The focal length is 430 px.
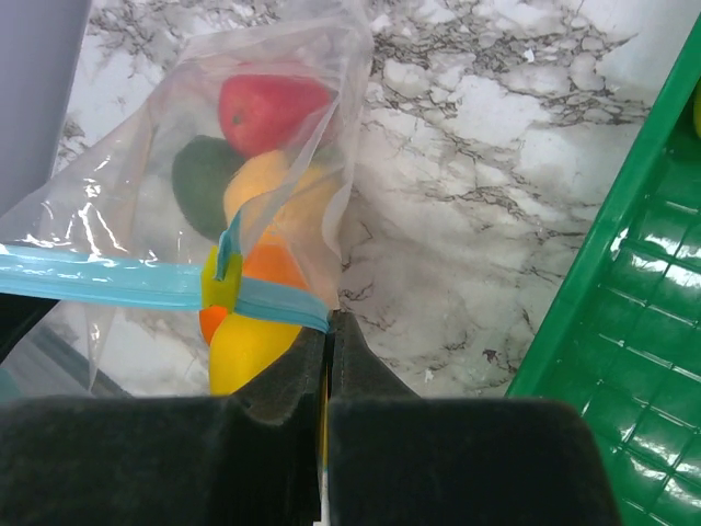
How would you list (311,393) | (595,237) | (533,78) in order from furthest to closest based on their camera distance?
1. (533,78)
2. (595,237)
3. (311,393)

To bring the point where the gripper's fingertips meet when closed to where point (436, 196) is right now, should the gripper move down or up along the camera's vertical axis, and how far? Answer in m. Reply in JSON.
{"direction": "up", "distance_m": 0.068}

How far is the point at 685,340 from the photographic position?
0.239 m

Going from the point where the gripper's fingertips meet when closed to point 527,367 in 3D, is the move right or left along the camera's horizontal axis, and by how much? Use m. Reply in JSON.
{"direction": "right", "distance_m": 0.095}

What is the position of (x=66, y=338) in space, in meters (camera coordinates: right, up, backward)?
(-0.331, -0.083, -0.489)

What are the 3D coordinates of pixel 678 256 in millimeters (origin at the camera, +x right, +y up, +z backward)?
(184, 5, -240)

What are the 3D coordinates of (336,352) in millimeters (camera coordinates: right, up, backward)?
(-4, -21, -103)

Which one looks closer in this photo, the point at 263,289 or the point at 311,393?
the point at 311,393

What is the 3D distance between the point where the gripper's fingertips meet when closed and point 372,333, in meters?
0.180

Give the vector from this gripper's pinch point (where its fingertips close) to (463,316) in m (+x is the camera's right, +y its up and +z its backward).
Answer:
(0.081, -0.015, -0.146)

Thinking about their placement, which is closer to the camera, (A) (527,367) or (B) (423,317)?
(A) (527,367)

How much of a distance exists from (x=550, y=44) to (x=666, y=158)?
3.92 inches

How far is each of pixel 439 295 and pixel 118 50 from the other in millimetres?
417

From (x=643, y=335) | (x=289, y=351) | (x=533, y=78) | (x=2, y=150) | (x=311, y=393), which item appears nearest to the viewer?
(x=311, y=393)

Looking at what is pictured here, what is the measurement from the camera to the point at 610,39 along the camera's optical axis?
0.838 feet

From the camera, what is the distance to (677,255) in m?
0.240

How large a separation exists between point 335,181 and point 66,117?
1.248 ft

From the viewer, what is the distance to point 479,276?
0.954 ft

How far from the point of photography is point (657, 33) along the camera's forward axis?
9.67 inches

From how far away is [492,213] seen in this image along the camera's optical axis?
0.939 feet

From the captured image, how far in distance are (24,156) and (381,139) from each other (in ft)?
1.534

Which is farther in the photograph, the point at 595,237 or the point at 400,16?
the point at 400,16

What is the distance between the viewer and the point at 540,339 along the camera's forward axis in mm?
217

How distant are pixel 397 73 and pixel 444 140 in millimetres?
64

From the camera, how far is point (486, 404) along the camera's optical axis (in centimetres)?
3.3

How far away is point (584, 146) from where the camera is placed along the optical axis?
26.2cm

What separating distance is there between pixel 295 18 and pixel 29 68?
351 mm
